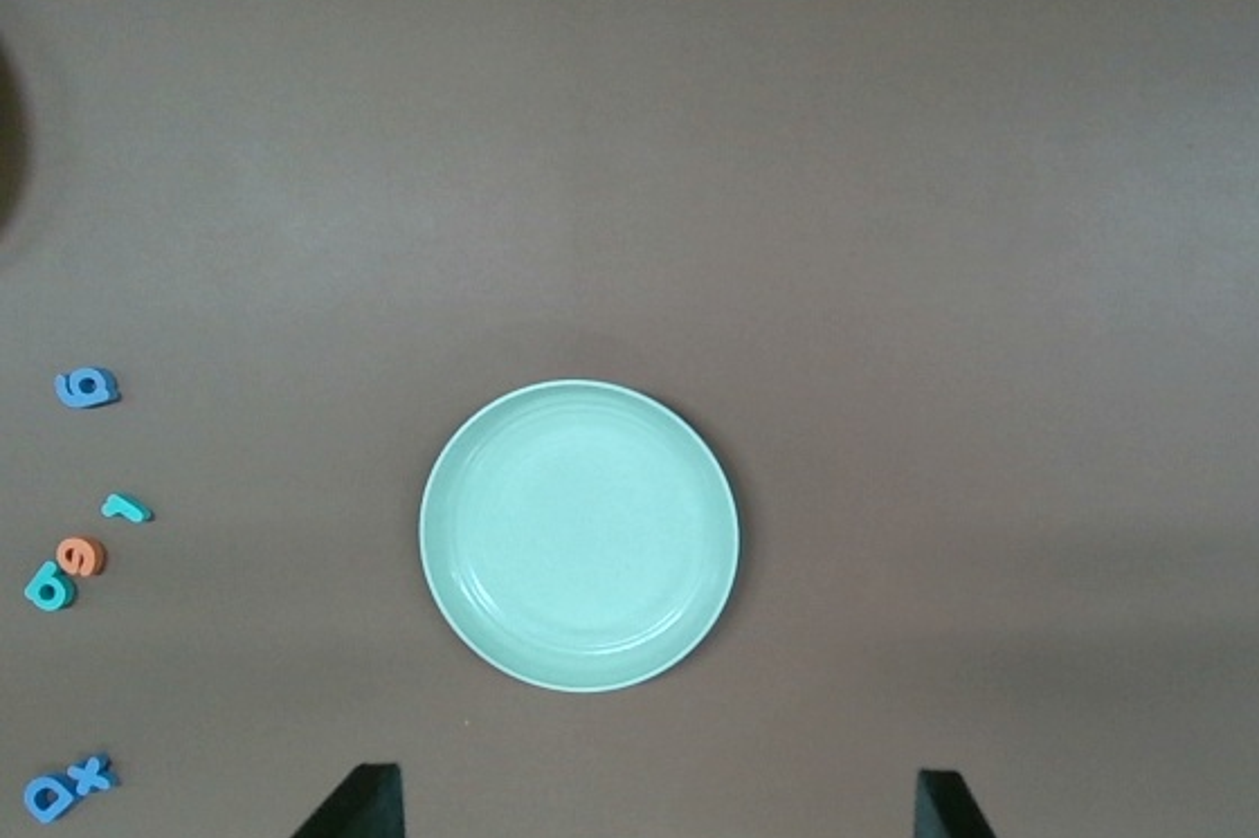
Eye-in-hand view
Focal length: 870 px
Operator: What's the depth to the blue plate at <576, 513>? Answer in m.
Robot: About 0.560 m.
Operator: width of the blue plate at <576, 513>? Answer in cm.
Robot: 19.9 cm
